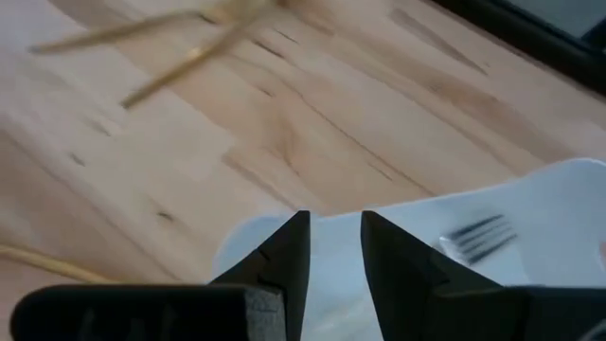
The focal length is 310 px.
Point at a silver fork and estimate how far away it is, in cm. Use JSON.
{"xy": [476, 234], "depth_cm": 21.4}
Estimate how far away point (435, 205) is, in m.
0.22
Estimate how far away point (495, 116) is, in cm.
25.3
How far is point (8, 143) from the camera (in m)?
0.21
